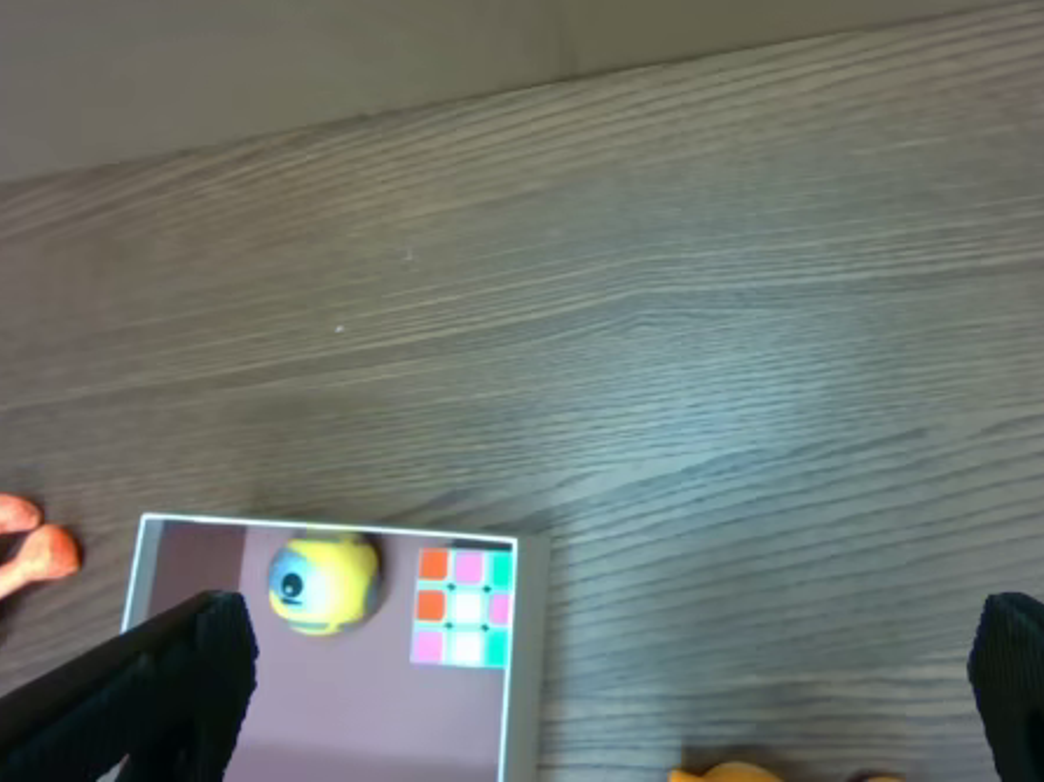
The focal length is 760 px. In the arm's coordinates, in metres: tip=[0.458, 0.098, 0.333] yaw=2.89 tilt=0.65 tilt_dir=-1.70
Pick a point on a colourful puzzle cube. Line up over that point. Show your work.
Colourful puzzle cube: pixel (462, 598)
Spot straight below the gripper: (658, 547)
Gap right in the picture ≈ -0.096 m
Gap up in the picture ≈ -0.024 m
Picture right, in the arm's axes = (cos(yaw), sin(yaw)) = (cos(2.89), sin(2.89)) = (-0.969, 0.249)
Picture up, in the arm's axes = (-sin(yaw), cos(yaw)) = (-0.249, -0.969)
Move = gap right × picture right + gap up × picture up = -0.096 × (-0.969, 0.249) + (-0.024) × (-0.249, -0.969) = (0.099, -0.001) m
Goal = tip + move = (0.458, 0.098) + (0.099, -0.001) = (0.557, 0.097) m
Length of the move = √(0.099² + (-0.001)²) = 0.099 m
Lined up already (within 0.02 m)? 0.099 ≥ 0.02, so no
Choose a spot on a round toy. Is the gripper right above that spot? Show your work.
Round toy: pixel (321, 572)
Spot straight below the gripper: (658, 547)
Gap right in the picture ≈ -0.171 m
Gap up in the picture ≈ -0.012 m
Picture right, in the arm's axes = (cos(yaw), sin(yaw)) = (cos(2.89), sin(2.89)) = (-0.969, 0.249)
Picture up, in the arm's axes = (-sin(yaw), cos(yaw)) = (-0.249, -0.969)
Move = gap right × picture right + gap up × picture up = -0.171 × (-0.969, 0.249) + (-0.012) × (-0.249, -0.969) = (0.169, -0.031) m
Goal = tip + move = (0.458, 0.098) + (0.169, -0.031) = (0.627, 0.067) m
Length of the move = √(0.169² + (-0.031)²) = 0.172 m
Lined up (within 0.02 m)? 0.172 ≥ 0.02, so no
